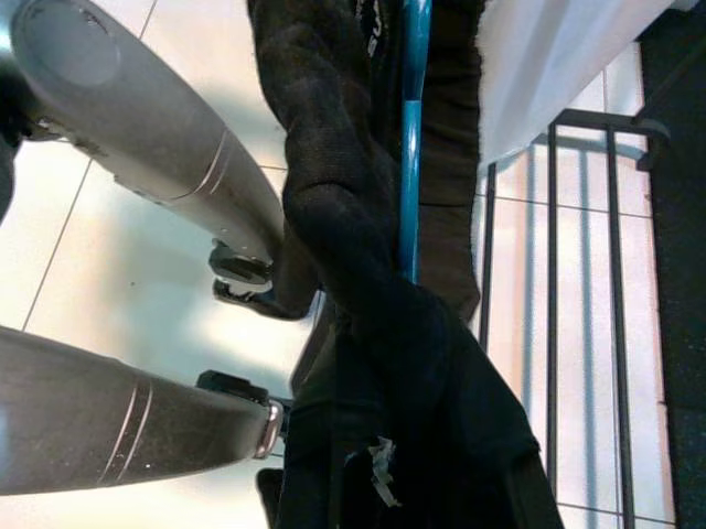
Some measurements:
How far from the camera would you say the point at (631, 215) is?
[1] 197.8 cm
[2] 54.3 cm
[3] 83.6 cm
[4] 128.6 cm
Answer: [3]
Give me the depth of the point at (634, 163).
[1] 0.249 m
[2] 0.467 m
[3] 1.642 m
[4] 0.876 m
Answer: [4]
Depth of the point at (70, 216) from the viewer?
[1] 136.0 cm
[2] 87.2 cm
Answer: [2]
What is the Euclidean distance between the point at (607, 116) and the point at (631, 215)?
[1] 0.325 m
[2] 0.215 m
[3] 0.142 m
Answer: [2]
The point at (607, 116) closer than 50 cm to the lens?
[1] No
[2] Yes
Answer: [1]
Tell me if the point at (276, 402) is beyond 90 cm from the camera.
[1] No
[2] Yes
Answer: [1]
